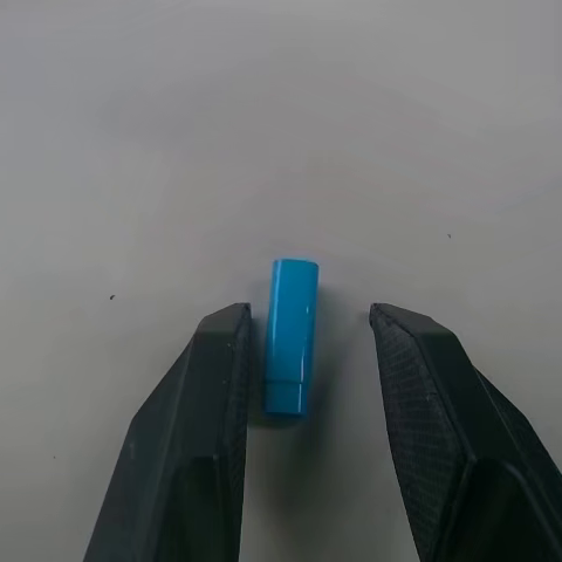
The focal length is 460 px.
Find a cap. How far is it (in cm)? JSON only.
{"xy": [290, 338], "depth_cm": 9.1}
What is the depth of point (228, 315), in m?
0.095
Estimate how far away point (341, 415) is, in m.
0.093
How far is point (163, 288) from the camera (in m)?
0.104
